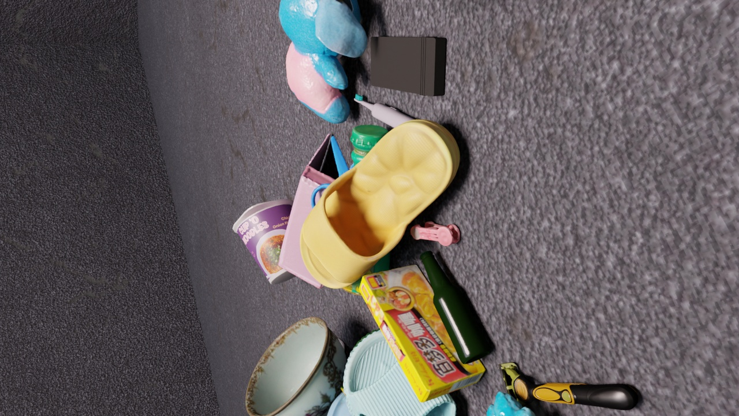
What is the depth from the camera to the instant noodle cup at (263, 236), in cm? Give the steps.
Edges: (272, 200), (272, 284)
Actual span across the line of sight ≈ 15.1 cm
Span in pixels = 284 − 200 = 84 px
Focal length ≈ 530 px
Distance = focal length × actual span ÷ span in pixels = 530 × 15.1 ÷ 84 = 95.3 cm
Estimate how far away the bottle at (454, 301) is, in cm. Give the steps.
Edges: (428, 250), (479, 358)
Actual span across the line of sight ≈ 12.5 cm
Span in pixels = √((479 − 428)² + (358 − 250)²) = 119 px
Distance = focal length × actual span ÷ span in pixels = 530 × 12.5 ÷ 119 = 55.7 cm
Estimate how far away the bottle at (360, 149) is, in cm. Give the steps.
Edges: (365, 125), (359, 293)
Actual span across the line of sight ≈ 20.9 cm
Span in pixels = √((365 − 359)² + (293 − 125)²) = 168 px
Distance = focal length × actual span ÷ span in pixels = 530 × 20.9 ÷ 168 = 65.9 cm
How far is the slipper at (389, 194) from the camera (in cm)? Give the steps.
Edges: (308, 271), (448, 130)
Actual span across the line of sight ≈ 21.4 cm
Span in pixels = √((448 − 308)² + (271 − 130)²) = 199 px
Distance = focal length × actual span ÷ span in pixels = 530 × 21.4 ÷ 199 = 57.0 cm
